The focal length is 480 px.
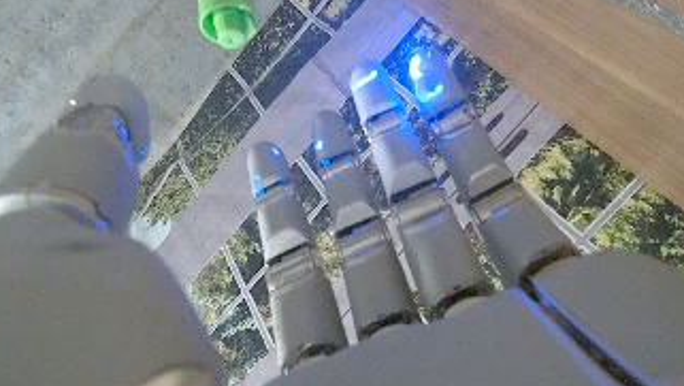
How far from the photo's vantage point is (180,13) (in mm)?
994

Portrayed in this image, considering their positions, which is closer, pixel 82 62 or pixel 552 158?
pixel 552 158

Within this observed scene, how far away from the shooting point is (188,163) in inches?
39.77

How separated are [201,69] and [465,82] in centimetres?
62.9

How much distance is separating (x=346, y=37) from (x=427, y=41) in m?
0.183

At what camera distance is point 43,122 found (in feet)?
3.273

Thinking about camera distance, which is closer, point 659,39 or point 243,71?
point 659,39

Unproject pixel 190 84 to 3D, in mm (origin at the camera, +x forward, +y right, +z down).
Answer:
(1086, -328, -219)

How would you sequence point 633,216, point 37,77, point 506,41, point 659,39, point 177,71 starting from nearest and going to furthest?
point 659,39 < point 633,216 < point 506,41 < point 37,77 < point 177,71

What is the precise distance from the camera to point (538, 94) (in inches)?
23.14

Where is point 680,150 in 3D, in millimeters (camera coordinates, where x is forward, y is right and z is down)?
(391, 293, -34)

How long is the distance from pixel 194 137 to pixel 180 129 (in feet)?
0.296

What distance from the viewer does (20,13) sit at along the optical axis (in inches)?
34.76

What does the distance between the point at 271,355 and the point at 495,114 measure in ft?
1.445

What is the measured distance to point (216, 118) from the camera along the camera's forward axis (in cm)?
104.6

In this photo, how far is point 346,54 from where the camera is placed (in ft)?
2.849

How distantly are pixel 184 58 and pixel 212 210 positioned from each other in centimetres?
33.7

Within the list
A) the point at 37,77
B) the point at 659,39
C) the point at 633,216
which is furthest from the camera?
the point at 37,77

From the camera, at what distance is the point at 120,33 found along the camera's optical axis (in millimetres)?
967

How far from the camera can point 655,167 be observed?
1.487ft

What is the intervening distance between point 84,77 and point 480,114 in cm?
77.8

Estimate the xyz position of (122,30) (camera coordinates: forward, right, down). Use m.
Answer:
(0.967, -0.420, -0.287)

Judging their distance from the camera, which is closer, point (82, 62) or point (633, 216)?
point (633, 216)
